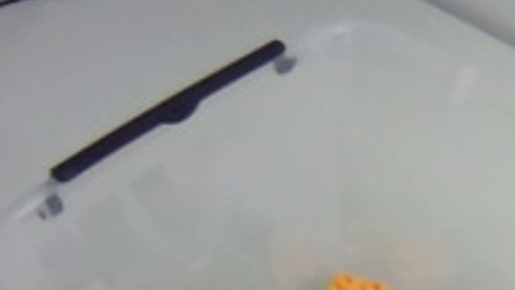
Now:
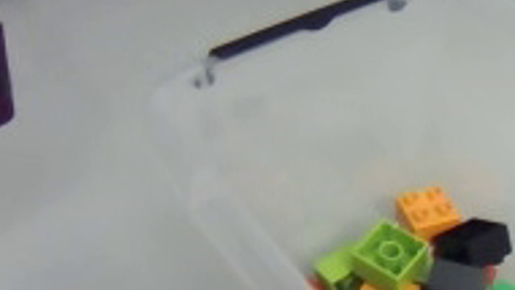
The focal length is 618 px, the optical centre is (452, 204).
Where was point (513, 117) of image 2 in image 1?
[446, 187]
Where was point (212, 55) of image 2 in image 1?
[54, 177]
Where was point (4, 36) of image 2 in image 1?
out of view
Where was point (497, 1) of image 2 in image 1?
[410, 45]
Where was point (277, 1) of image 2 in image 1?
[175, 44]
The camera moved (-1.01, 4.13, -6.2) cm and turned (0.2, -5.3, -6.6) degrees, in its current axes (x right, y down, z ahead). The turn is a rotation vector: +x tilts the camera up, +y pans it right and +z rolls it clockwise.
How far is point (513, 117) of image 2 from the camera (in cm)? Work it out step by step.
Same point in image 1: (446, 187)
Lens distortion: small
With the camera's turn undone = (446, 187) rotated by (-0.2, 5.3, 6.6) degrees = (505, 192)
Parallax in y = 192 - 117 = 75 px
Pixels from centre = 192 - 204 = -12 px
Depth = (focal length * move down - pixels from centre * move ahead) / parallax = (618 * 4.13 - (-12) * (-6.2)) / 75 = (2552.34 - 74.4) / 75 = 2477.94 / 75 = 33.0 cm
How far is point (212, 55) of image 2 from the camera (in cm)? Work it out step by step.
Same point in image 1: (54, 177)
Lens distortion: too large to triangulate
Depth ~ 25.3 cm
